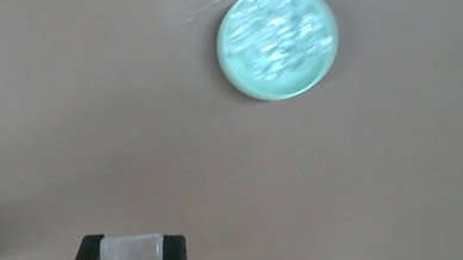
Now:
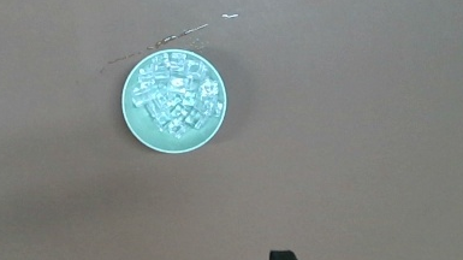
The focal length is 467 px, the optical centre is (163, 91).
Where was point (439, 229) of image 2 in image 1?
out of view
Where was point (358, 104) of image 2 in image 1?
out of view
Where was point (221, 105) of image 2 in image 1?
[326, 40]
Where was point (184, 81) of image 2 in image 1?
[283, 19]
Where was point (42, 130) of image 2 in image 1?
[132, 94]
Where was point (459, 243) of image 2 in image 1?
out of view
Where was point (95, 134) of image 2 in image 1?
[189, 91]
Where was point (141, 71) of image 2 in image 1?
[235, 15]
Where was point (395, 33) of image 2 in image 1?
out of view
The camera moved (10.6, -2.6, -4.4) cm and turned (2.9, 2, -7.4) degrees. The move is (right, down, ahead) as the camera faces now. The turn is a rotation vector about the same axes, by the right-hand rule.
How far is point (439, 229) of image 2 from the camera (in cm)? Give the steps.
Match in image 1: out of view, so can't triangulate
Depth by eye ≈ 65.5 cm
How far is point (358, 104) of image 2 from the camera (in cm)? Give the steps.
Match in image 1: out of view, so can't triangulate
Depth by eye ≈ 64.3 cm
